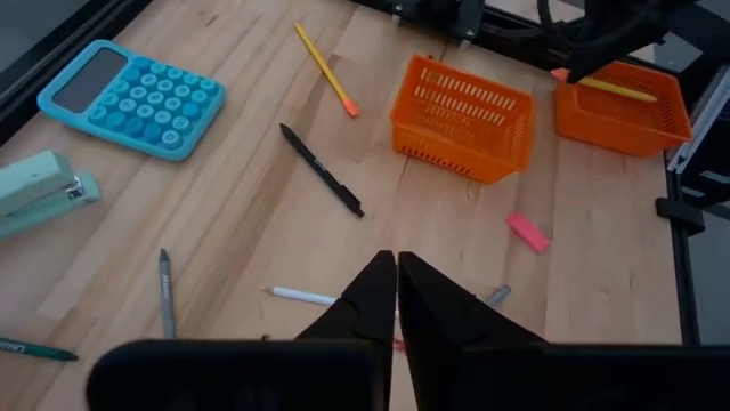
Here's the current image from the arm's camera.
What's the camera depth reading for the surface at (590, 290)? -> 39.5 cm
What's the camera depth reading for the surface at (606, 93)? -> 53.5 cm
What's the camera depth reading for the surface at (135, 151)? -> 38.5 cm
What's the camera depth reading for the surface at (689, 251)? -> 44.2 cm
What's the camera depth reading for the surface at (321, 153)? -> 42.0 cm
